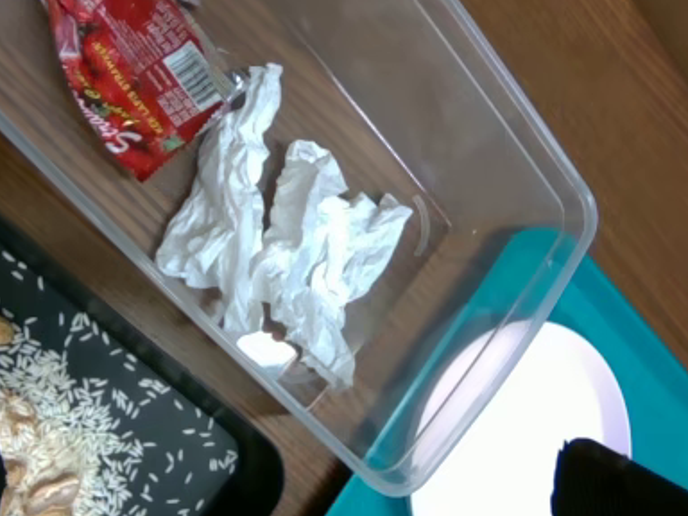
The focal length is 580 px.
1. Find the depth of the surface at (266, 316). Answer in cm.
About 32.0cm.
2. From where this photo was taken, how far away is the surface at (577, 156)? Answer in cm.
Approximately 45.3cm.
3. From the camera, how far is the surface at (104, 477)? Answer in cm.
About 28.0cm.
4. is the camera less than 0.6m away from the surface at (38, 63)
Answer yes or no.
Yes
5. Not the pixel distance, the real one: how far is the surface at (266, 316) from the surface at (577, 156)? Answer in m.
Somewhere around 0.275m.
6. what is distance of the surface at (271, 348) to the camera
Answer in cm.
Its depth is about 31.5cm.
